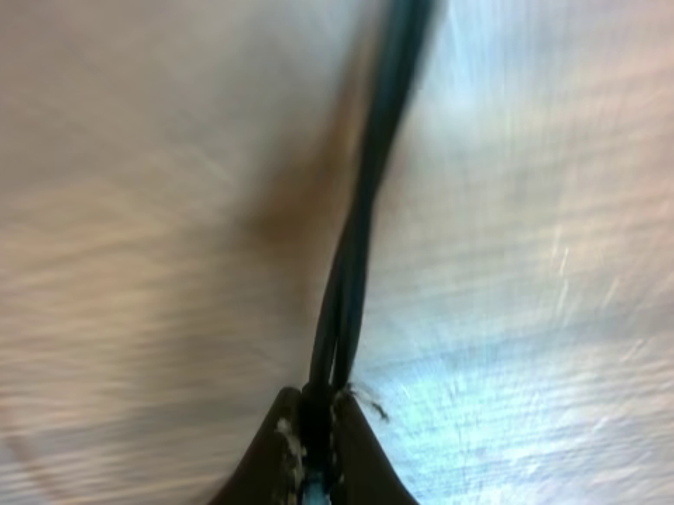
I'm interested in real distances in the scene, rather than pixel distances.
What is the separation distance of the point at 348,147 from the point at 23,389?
0.141 metres

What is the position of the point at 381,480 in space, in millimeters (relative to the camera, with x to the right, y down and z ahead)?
(6, 30, 60)

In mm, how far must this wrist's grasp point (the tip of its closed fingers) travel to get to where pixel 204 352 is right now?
69

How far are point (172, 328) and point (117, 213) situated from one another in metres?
0.041

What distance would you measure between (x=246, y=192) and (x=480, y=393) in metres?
0.099

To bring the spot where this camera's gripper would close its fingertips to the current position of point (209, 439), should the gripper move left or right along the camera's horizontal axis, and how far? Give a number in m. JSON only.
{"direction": "left", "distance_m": 0.041}

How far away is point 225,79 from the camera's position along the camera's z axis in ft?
0.434

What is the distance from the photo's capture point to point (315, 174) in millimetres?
137

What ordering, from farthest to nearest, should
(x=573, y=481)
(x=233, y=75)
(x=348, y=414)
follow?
(x=573, y=481), (x=233, y=75), (x=348, y=414)

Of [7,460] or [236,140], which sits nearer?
[236,140]

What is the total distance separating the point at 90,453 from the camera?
16.2 cm

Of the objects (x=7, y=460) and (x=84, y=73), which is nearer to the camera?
(x=84, y=73)

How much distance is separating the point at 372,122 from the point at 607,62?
0.067 metres

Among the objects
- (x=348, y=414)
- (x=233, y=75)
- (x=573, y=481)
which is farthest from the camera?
(x=573, y=481)

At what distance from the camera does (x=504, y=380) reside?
149mm

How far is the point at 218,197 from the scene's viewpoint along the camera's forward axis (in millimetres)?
140

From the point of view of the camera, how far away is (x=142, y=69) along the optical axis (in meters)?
0.133

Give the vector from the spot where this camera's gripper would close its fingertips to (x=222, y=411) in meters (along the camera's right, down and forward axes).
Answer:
(-0.036, 0.021, 0.061)

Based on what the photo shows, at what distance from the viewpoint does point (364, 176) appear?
137 mm

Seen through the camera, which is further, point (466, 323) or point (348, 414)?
point (466, 323)

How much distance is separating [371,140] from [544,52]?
53 millimetres

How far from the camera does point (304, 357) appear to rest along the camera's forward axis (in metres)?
0.150

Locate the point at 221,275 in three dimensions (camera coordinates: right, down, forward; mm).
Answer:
(-37, 7, 145)

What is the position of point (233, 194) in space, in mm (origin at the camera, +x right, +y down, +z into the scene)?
(-32, -18, 139)

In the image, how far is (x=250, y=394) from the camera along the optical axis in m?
0.154

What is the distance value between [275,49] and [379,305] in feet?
0.270

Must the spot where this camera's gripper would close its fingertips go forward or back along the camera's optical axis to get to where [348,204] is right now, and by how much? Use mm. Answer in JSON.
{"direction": "forward", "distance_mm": 44}
